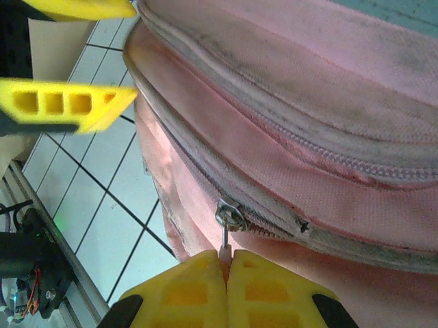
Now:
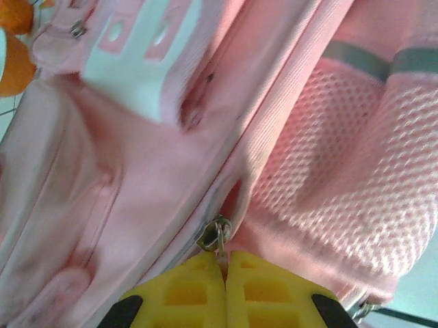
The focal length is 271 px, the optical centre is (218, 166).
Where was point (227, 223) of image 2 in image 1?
moved
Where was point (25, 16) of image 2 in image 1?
out of view
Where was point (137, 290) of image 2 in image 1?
on the gripper
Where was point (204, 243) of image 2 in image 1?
moved
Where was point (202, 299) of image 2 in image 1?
on the gripper
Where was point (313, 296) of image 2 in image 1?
on the gripper
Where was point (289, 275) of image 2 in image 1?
on the gripper
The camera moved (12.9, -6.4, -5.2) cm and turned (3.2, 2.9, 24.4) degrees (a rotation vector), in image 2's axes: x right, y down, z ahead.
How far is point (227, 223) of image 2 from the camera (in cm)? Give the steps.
In image 1: it moved, so can't triangulate
Depth by eye ≈ 9.6 cm
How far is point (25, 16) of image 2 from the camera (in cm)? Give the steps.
In image 1: out of view, so can't triangulate
Depth by eye ≈ 49.8 cm
